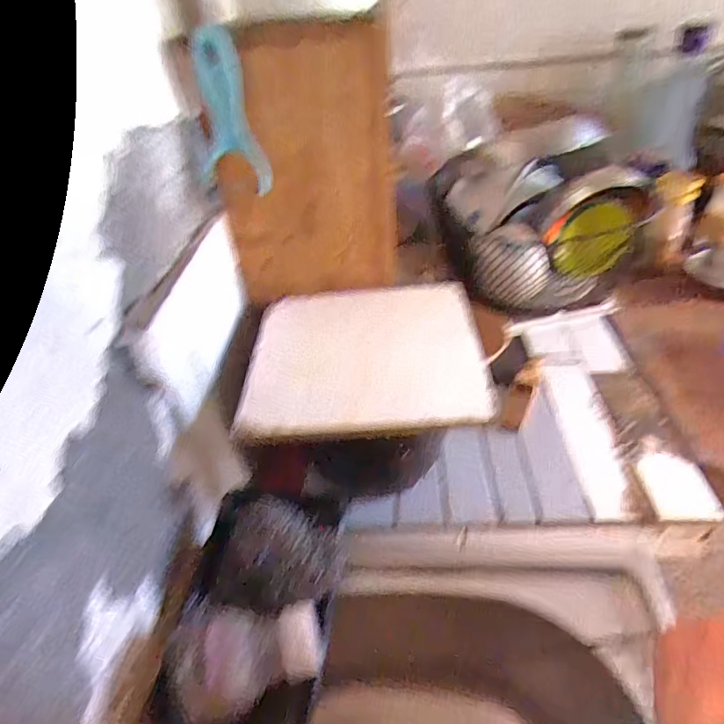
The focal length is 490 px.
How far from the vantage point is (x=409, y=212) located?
2.740 ft

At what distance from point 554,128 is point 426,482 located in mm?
448

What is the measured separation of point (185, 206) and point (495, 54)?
2.890 feet

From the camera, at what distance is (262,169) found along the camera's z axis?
43.4 cm

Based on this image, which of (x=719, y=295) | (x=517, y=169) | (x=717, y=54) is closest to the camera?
(x=517, y=169)

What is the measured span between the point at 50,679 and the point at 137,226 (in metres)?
0.288

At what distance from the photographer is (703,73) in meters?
0.951

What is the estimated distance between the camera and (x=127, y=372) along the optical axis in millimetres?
331

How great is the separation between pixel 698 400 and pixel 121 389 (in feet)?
1.937

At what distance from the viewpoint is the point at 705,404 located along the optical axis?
55.0 centimetres

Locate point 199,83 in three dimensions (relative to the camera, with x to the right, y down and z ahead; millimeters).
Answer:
(-134, -229, 404)

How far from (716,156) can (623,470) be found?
58.4cm

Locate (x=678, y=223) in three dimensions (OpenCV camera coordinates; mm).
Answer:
(489, -214, 757)

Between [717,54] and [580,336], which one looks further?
[717,54]

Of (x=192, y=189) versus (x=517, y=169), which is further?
(x=517, y=169)

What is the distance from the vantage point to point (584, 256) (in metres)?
0.608

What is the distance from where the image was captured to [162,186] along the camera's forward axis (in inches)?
15.84

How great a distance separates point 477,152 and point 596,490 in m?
0.421

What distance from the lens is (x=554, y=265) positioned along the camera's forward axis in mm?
614

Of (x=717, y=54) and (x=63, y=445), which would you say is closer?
(x=63, y=445)

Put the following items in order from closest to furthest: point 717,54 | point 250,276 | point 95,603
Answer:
point 95,603 < point 250,276 < point 717,54

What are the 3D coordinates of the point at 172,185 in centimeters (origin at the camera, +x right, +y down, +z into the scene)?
(-16.2, -15.1, 42.0)

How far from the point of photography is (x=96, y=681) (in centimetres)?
29.2
